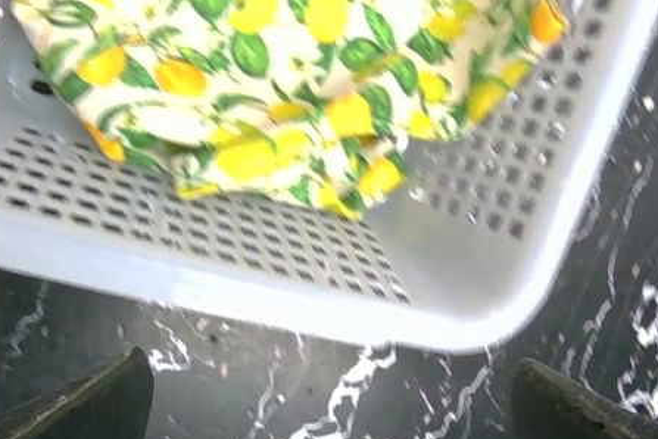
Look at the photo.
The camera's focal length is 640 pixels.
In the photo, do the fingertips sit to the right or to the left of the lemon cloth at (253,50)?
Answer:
right
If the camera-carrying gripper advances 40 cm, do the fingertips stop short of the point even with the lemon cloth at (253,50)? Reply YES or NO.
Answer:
NO
